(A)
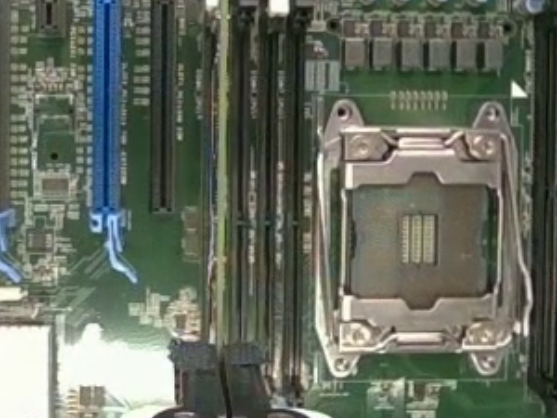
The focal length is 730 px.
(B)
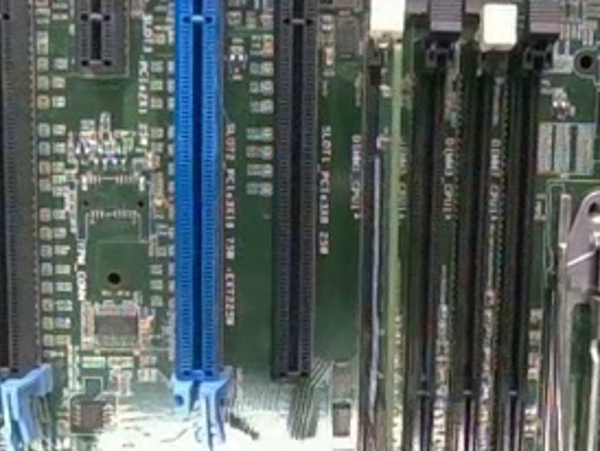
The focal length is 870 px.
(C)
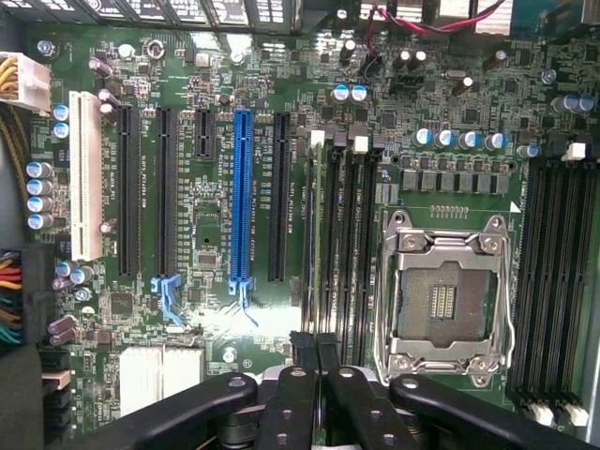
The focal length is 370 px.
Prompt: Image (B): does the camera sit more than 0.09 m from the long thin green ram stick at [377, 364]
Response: yep

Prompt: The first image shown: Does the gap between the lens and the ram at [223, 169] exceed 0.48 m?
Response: nope

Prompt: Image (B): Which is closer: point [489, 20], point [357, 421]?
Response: point [489, 20]

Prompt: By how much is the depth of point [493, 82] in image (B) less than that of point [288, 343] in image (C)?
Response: 0.030 m

